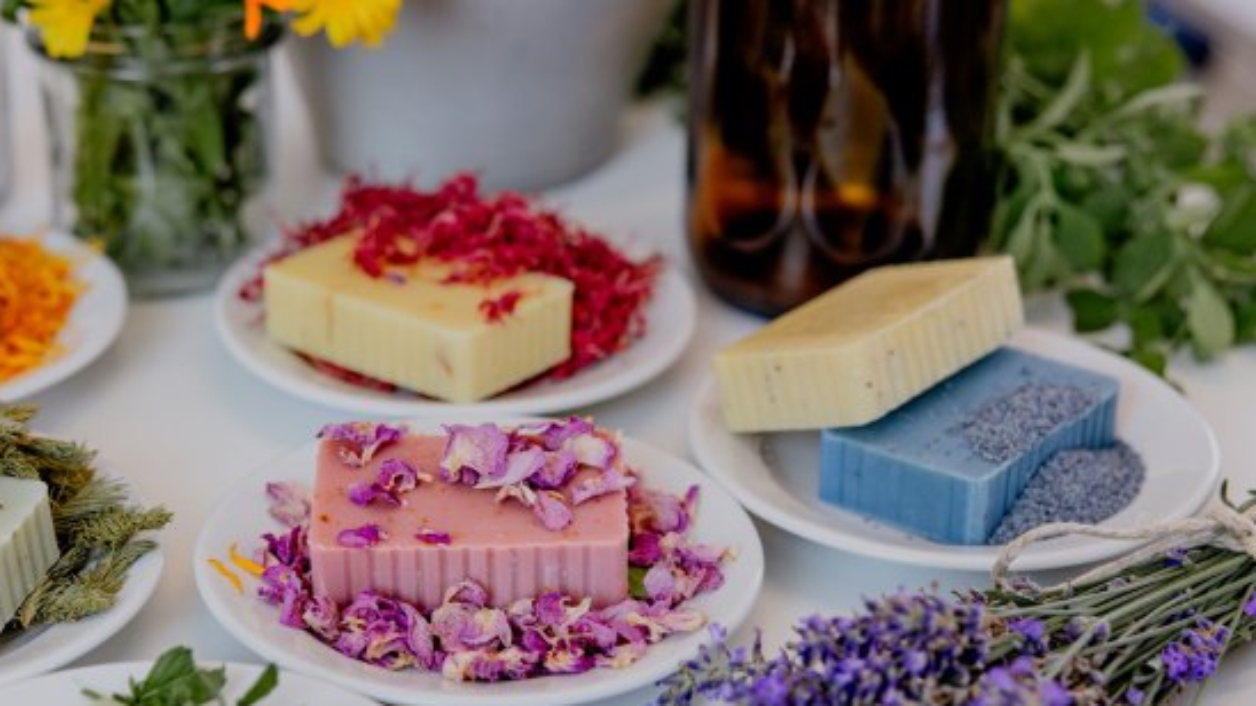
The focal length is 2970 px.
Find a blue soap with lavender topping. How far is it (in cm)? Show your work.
Location: (968, 445)
Edge pixels: (823, 500), (1117, 383)
Size in pixels = √((1117 − 823)² + (500 − 383)²) = 316 px
True size ≈ 9.3 cm
Depth = focal length × true size ÷ size in pixels = 2970 × 9.3 ÷ 316 = 87.4 cm
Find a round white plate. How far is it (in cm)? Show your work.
Location: (443, 691)
Edge pixels: (205, 599), (755, 594)
Size in pixels = √((755 − 205)² + (599 − 594)²) = 550 px
True size ≈ 14.9 cm
Depth = focal length × true size ÷ size in pixels = 2970 × 14.9 ÷ 550 = 80.5 cm
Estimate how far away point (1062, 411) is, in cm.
88.9
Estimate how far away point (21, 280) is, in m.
0.994
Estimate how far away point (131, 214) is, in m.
1.035
